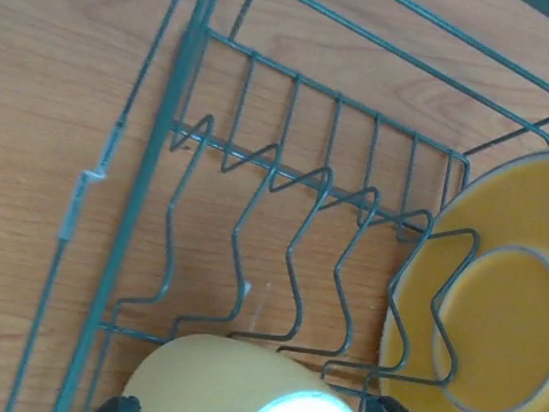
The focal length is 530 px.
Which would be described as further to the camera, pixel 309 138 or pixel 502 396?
pixel 309 138

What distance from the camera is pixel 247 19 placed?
0.315 meters

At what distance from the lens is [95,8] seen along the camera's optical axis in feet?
0.914

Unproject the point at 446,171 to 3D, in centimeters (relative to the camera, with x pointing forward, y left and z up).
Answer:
(36.4, -11.6, 2.3)

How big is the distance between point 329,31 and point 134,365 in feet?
0.760

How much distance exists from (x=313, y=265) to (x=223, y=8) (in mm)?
158

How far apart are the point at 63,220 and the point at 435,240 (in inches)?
7.89

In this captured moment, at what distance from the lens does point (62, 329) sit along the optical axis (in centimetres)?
25.0

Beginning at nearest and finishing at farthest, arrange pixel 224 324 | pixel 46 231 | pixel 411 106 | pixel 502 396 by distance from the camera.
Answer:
pixel 502 396 → pixel 46 231 → pixel 224 324 → pixel 411 106

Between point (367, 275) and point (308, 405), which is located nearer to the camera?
point (308, 405)

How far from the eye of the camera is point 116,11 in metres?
0.283

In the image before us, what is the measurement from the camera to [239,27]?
0.313 m

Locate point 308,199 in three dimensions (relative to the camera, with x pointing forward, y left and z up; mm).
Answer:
(317, -20, 4)

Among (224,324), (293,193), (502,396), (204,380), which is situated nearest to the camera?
(204,380)

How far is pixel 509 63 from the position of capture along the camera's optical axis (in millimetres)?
274

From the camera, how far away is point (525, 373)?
0.715 ft

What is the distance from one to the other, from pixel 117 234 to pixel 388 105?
0.194 meters

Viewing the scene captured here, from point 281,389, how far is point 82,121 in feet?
0.568

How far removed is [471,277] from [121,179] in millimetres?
185

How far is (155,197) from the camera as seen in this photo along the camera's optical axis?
0.913 ft

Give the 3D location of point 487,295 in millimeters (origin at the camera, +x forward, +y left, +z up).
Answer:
(251, -101, -43)

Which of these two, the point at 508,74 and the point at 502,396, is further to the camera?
the point at 508,74

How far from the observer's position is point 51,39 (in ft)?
0.875
